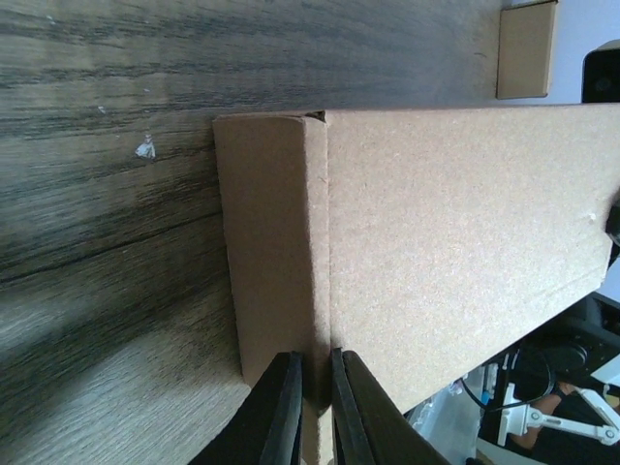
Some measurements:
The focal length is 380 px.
The spot at pixel <494, 41> is farther from the camera than the spot at pixel <144, 77> by 38.2 cm.
By my estimate, the spot at pixel <0, 221> is 7.2 cm from the camera.
The spot at pixel <582, 123> sits 14.7 cm from the camera.
distance from the spot at pixel <144, 77> to the spot at pixel <294, 154> is roughly 4.6 cm
The picture puts the spot at pixel <127, 199> at a depth of 9.3 cm.
The depth of the spot at pixel <294, 154> is 7.8 cm.
